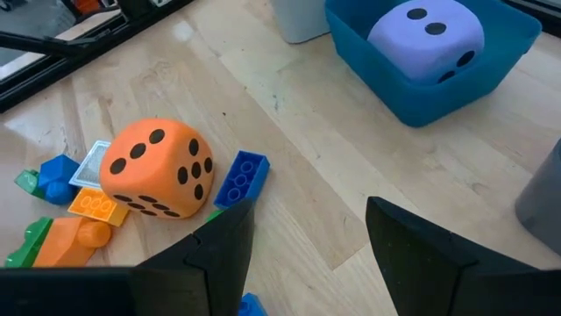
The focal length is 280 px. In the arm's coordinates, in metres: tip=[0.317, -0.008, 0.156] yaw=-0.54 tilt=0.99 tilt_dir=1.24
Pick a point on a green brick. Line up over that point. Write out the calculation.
Green brick: pixel (20, 259)
Going straight down, the gripper lands at: (351, 282)
Gap right in the picture ≈ -0.325 m
Gap up in the picture ≈ 0.029 m
Picture right, in the arm's axes = (cos(yaw), sin(yaw)) = (cos(-0.54), sin(-0.54)) = (0.858, -0.514)
Picture up, in the arm's axes = (-sin(yaw), cos(yaw)) = (0.514, 0.858)
Move = gap right * picture right + gap up * picture up = -0.325 * (0.858, -0.514) + 0.029 * (0.514, 0.858) = (-0.264, 0.192) m
Goal = tip + move = (0.317, -0.008) + (-0.264, 0.192) = (0.053, 0.184) m
Distance to move = sqrt((-0.264)^2 + 0.192^2) = 0.326 m
Lined up before moving (within 0.02 m)? 0.326 >= 0.02, so no
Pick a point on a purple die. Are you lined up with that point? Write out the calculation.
Purple die: pixel (427, 36)
Going straight down, the gripper lands at: (351, 282)
Gap right in the picture ≈ 0.097 m
Gap up in the picture ≈ 0.177 m
Picture right, in the arm's axes = (cos(yaw), sin(yaw)) = (cos(-0.54), sin(-0.54)) = (0.858, -0.514)
Picture up, in the arm's axes = (-sin(yaw), cos(yaw)) = (0.514, 0.858)
Move = gap right * picture right + gap up * picture up = 0.097 * (0.858, -0.514) + 0.177 * (0.514, 0.858) = (0.174, 0.102) m
Goal = tip + move = (0.317, -0.008) + (0.174, 0.102) = (0.491, 0.094) m
Distance to move = sqrt(0.174^2 + 0.102^2) = 0.202 m
Lined up (within 0.02 m)? 0.202 >= 0.02, so no
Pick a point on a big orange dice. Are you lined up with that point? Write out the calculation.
Big orange dice: pixel (156, 170)
Going straight down, the gripper lands at: (351, 282)
Gap right in the picture ≈ -0.144 m
Gap up in the picture ≈ 0.081 m
Picture right, in the arm's axes = (cos(yaw), sin(yaw)) = (cos(-0.54), sin(-0.54)) = (0.858, -0.514)
Picture up, in the arm's axes = (-sin(yaw), cos(yaw)) = (0.514, 0.858)
Move = gap right * picture right + gap up * picture up = -0.144 * (0.858, -0.514) + 0.081 * (0.514, 0.858) = (-0.082, 0.144) m
Goal = tip + move = (0.317, -0.008) + (-0.082, 0.144) = (0.235, 0.136) m
Distance to move = sqrt((-0.082)^2 + 0.144^2) = 0.166 m
Lined up (within 0.02 m)? 0.166 >= 0.02, so no
